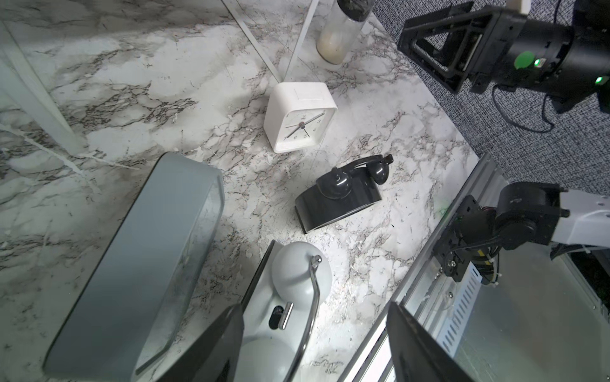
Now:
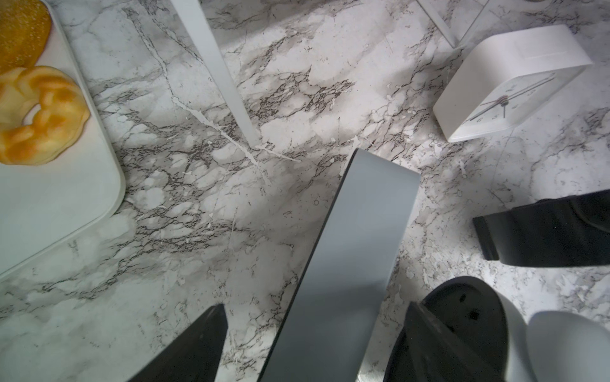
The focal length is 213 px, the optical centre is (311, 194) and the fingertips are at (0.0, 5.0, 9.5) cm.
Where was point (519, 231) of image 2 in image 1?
[306, 207]
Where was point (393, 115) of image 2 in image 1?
[233, 131]
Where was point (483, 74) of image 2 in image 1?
[278, 106]
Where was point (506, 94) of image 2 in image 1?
[303, 121]
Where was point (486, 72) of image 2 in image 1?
[280, 105]
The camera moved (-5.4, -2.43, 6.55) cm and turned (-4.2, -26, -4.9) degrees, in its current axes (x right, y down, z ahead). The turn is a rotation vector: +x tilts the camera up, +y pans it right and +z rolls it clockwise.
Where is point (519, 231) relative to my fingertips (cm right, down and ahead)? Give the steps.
In image 1: (306, 207)
Lens distortion: small
Without the rotation = (306, 207) rotated by (4.2, 26, 4.9) degrees = (408, 196)
Parallax in x = 408 − 519 = -111 px
Pixels from centre = 408 − 311 = 97 px
Depth = (focal length × move right − pixels from centre × move ahead) ÷ parallax = (213 × (-5.4) − 97 × 6.55) ÷ (-111) = (-1150.2 − 635.35) ÷ (-111) = -1785.55 ÷ (-111) = 16.1 cm
Right of the camera ≈ 15.7 cm
Down from the camera ≈ 2.6 cm
Offset = (right, down, depth) − fingertips = (15.7, 2.6, 16.1) − (0.0, 5.0, 9.5) = (15.7, -2.4, 6.6) cm
Would the fingertips close on that exact spot? no
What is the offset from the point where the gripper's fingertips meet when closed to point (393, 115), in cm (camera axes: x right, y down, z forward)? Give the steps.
In image 1: (233, 131)
Lens distortion: small
Without the rotation = (233, 131) rotated by (4.2, 26, 4.9) degrees = (338, 115)
Parallax in x = 338 − 393 = -55 px
Pixels from centre = 338 − 311 = 27 px
Depth = (focal length × move right − pixels from centre × move ahead) ÷ parallax = (213 × (-5.4) − 27 × 6.55) ÷ (-55) = (-1150.2 − 176.85) ÷ (-55) = -1327.05 ÷ (-55) = 24.1 cm
Right of the camera ≈ 9.2 cm
Down from the camera ≈ -8.3 cm
Offset = (right, down, depth) − fingertips = (9.2, -8.3, 24.1) − (0.0, 5.0, 9.5) = (9.2, -13.3, 14.6) cm
Would the fingertips close on that exact spot? no
